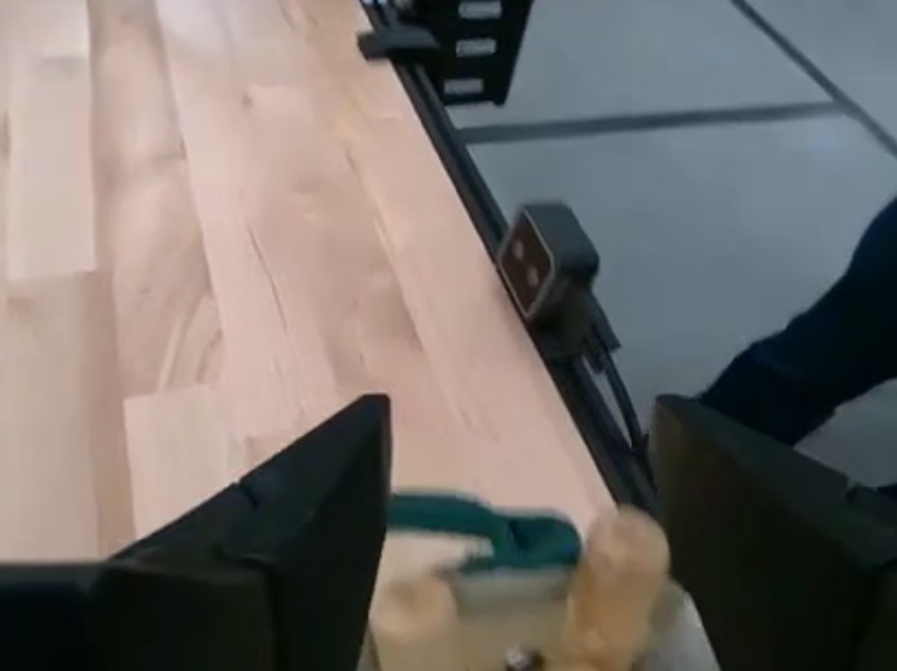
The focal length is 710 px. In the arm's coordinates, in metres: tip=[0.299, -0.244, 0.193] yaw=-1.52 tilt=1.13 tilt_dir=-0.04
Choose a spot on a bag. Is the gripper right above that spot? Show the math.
Bag: pixel (551, 619)
Spot straight below the gripper: (458, 589)
Gap right in the image: about 0.022 m
Gap up in the image: about -0.004 m
Image right, in the arm's axes = (cos(yaw), sin(yaw)) = (cos(-1.52), sin(-1.52)) = (0.051, -0.999)
Image up, in the arm's axes = (-sin(yaw), cos(yaw)) = (0.999, 0.051)
Move = gap right * image right + gap up * image up = 0.022 * (0.051, -0.999) + (-0.004) * (0.999, 0.051) = (-0.003, -0.022) m
New position = tip + move = (0.299, -0.244) + (-0.003, -0.022) = (0.296, -0.266) m
Distance to move = sqrt((-0.003)^2 + (-0.022)^2) = 0.022 m
Lined up (within 0.02 m)? 0.022 >= 0.02, so no
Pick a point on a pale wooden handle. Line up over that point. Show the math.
Pale wooden handle: pixel (415, 621)
Spot straight below the gripper: (458, 589)
Gap right in the image: about -0.009 m
Gap up in the image: about -0.009 m
Image right, in the arm's axes = (cos(yaw), sin(yaw)) = (cos(-1.52), sin(-1.52)) = (0.051, -0.999)
Image up, in the arm's axes = (-sin(yaw), cos(yaw)) = (0.999, 0.051)
Move = gap right * image right + gap up * image up = -0.009 * (0.051, -0.999) + (-0.009) * (0.999, 0.051) = (-0.009, 0.009) m
New position = tip + move = (0.299, -0.244) + (-0.009, 0.009) = (0.290, -0.235) m
Distance to move = sqrt((-0.009)^2 + 0.009^2) = 0.013 m
Lined up before the move (within 0.02 m)? 0.013 < 0.02, so yes
